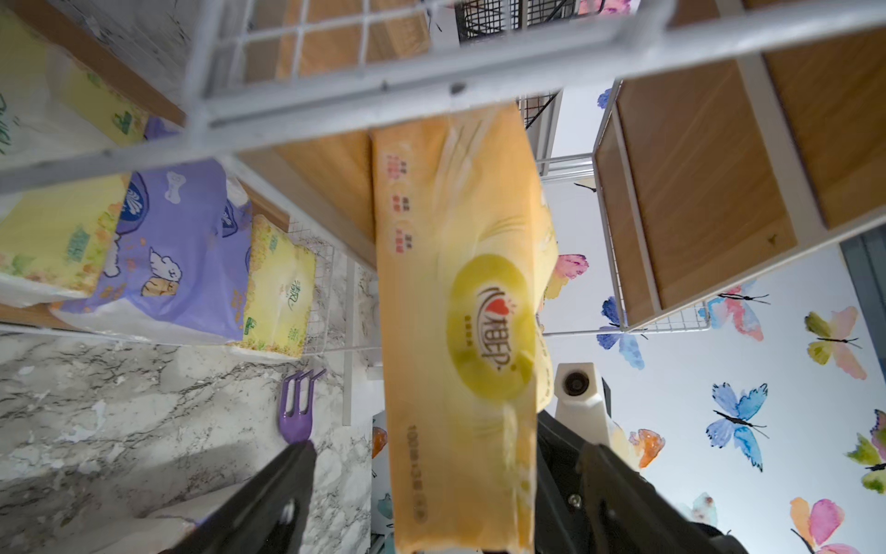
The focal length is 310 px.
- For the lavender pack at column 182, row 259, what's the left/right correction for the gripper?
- 19.0cm left.
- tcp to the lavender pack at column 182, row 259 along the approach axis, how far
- 14.4cm more.
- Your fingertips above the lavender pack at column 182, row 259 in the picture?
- No.
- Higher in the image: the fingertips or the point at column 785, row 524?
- In the image, the fingertips appear higher than the point at column 785, row 524.
